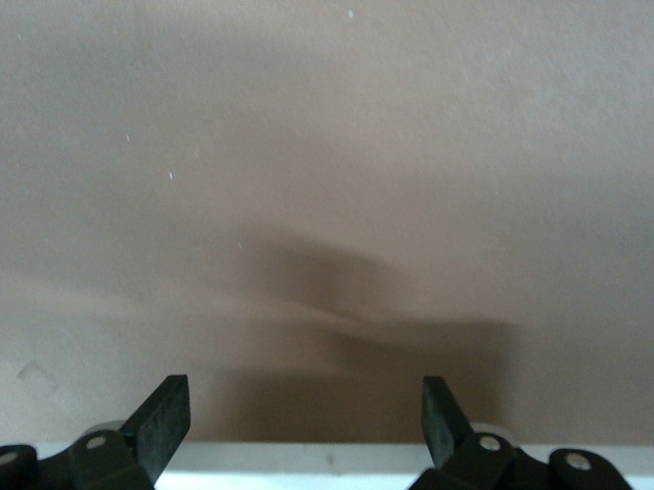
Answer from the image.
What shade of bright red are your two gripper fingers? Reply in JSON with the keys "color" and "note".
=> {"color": "black", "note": "The gripper fingers are not bright red; they are black."}
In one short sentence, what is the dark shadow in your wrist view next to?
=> The shadow is next to the pale strip along the bottom of the view, just above it.
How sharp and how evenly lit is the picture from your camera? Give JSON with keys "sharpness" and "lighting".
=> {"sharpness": "somewhat soft and grainy", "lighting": "uneven and rather dim, with a bright strip at the bottom edge"}
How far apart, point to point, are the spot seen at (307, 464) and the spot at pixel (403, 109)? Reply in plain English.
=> Roughly 156 mm in a straight line.
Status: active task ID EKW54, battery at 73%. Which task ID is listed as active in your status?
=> EKW54
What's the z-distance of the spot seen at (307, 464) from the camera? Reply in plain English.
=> I'd estimate 162 mm.
